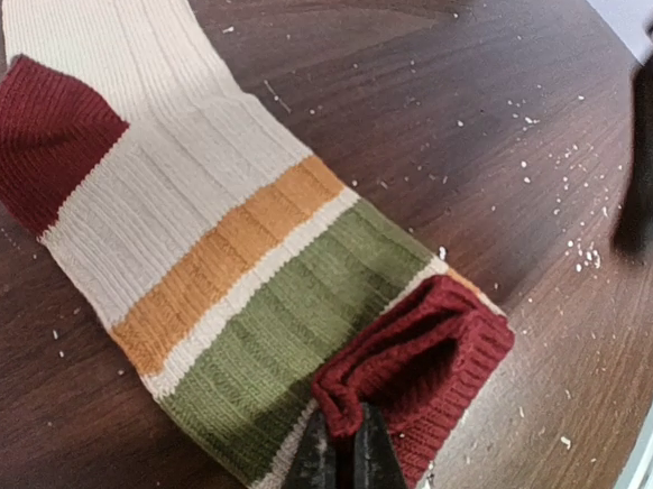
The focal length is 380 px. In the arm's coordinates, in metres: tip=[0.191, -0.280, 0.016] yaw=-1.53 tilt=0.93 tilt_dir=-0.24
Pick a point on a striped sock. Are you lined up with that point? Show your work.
Striped sock: pixel (232, 265)
Where the gripper would land if it went straight down: (344, 422)
Gap right in the picture ≈ -0.032 m
Gap up in the picture ≈ 0.041 m
Picture right, in the arm's axes = (cos(yaw), sin(yaw)) = (cos(-1.53), sin(-1.53)) = (0.041, -0.999)
Picture up, in the arm's axes = (-sin(yaw), cos(yaw)) = (0.999, 0.041)
Move = gap right × picture right + gap up × picture up = -0.032 × (0.041, -0.999) + 0.041 × (0.999, 0.041) = (0.040, 0.034) m
Target = tip + move = (0.191, -0.280) + (0.040, 0.034) = (0.231, -0.246) m
Length of the move = √(0.040² + 0.034²) = 0.052 m
Lined up (within 0.02 m)? 0.052 ≥ 0.02, so no
